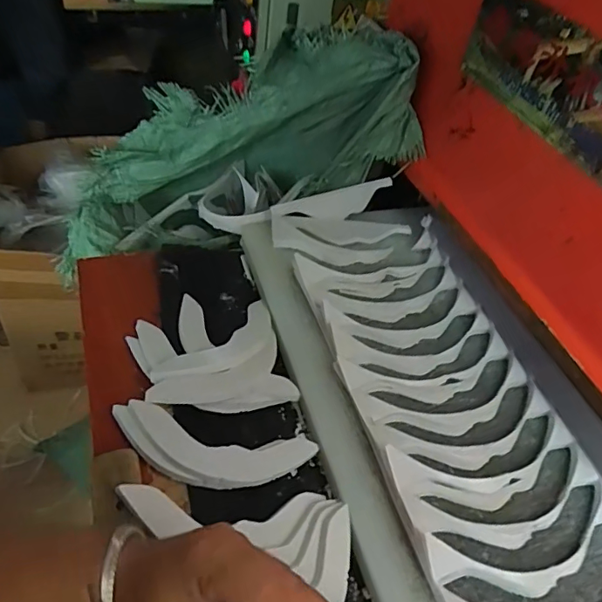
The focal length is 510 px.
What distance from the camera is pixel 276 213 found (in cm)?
73.3

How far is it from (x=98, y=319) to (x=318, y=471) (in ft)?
1.013

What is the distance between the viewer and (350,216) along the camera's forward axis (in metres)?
0.767

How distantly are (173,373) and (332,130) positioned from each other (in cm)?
48.1

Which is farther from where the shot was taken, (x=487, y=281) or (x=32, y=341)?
(x=32, y=341)

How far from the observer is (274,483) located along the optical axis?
501 mm

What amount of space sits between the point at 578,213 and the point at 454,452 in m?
0.270

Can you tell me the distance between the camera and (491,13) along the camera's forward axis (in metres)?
0.596

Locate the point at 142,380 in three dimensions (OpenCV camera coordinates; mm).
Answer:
(-166, 84, 540)

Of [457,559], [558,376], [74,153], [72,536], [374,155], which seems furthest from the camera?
[74,153]

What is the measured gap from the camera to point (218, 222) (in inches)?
30.65

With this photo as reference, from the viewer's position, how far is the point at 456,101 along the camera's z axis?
0.667 meters

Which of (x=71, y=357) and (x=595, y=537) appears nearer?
(x=595, y=537)

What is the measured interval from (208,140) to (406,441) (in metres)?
0.489

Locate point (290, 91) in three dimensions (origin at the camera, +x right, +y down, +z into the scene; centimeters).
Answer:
(-1.4, -28.5, 69.9)

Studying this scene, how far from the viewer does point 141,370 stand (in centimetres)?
54.7

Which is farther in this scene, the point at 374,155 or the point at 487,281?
the point at 374,155

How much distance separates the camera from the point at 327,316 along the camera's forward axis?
0.606 metres

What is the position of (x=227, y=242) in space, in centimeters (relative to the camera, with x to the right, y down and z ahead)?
(-10.9, -8.6, 76.5)

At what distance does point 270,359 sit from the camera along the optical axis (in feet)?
1.928

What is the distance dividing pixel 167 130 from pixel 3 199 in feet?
2.599

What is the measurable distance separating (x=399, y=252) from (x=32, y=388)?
4.467 feet

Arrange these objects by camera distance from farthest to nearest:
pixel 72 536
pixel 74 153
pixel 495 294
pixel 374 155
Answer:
pixel 74 153, pixel 374 155, pixel 495 294, pixel 72 536
